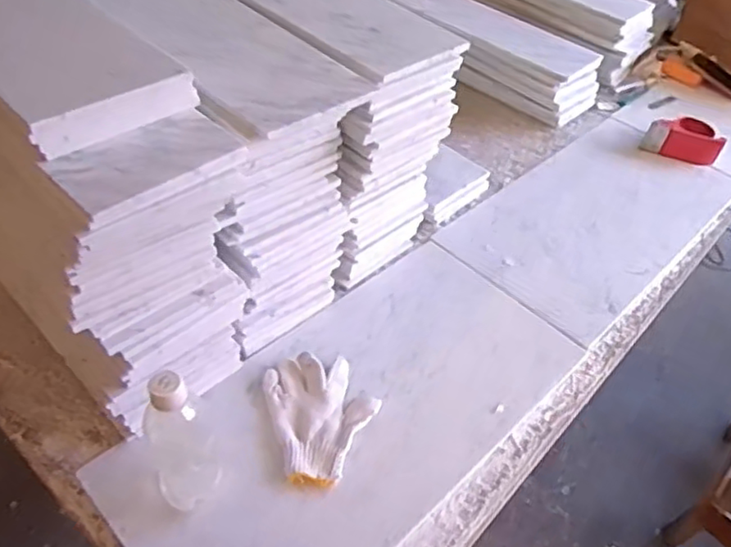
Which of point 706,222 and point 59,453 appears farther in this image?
point 706,222

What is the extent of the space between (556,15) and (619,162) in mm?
442

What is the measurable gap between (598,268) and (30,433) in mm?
854

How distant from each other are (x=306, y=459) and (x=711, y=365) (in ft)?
5.13

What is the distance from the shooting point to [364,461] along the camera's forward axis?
2.441 ft

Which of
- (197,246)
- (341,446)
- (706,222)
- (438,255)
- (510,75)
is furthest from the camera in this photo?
(510,75)

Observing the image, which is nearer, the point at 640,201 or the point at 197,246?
the point at 197,246

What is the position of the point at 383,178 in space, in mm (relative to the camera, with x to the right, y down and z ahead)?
(25, -130, 858)

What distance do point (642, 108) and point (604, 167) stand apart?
30.0cm

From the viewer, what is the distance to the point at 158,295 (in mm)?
653

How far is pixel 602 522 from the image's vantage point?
5.140 feet

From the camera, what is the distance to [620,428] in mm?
1790

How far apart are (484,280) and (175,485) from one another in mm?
548

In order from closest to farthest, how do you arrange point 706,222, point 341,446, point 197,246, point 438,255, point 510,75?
1. point 197,246
2. point 341,446
3. point 438,255
4. point 706,222
5. point 510,75

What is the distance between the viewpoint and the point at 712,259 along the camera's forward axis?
2217mm

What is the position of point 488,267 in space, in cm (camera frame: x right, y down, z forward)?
(19.8, -1.0, 101.1)

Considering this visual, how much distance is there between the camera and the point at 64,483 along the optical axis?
73.2cm

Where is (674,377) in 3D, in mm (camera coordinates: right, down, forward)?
(907, 304, 1835)

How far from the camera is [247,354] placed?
33.08 inches

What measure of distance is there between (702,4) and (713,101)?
13.34 inches

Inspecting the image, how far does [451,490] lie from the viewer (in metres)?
0.74

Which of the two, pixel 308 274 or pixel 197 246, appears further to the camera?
pixel 308 274

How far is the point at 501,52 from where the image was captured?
1291 mm
